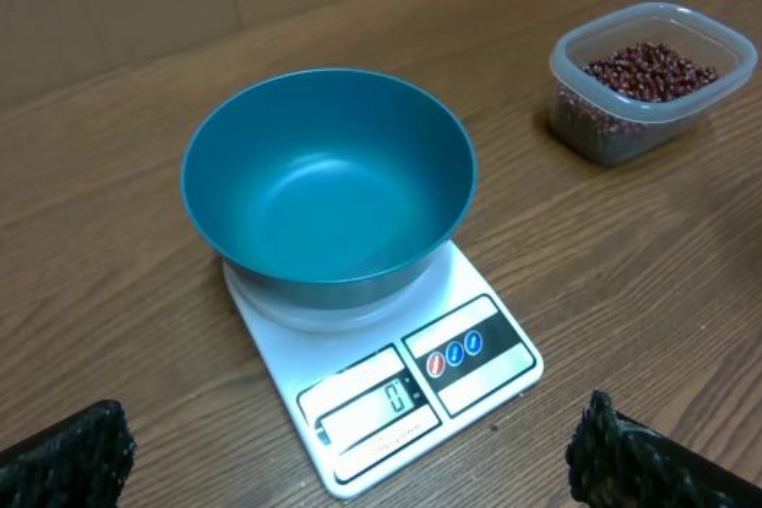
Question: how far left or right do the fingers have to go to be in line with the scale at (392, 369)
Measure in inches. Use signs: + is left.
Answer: -0.8

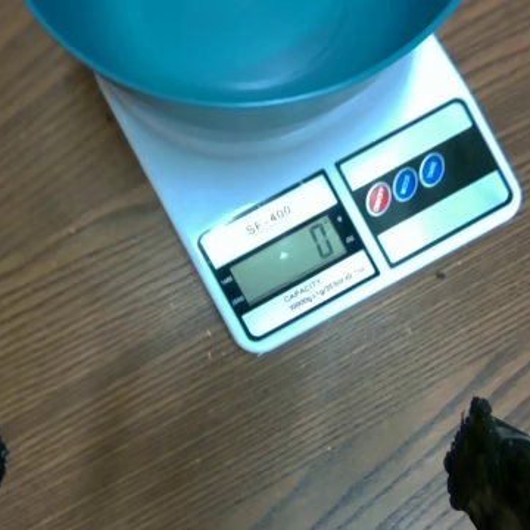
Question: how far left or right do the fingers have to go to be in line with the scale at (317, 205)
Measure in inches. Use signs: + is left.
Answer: -1.5

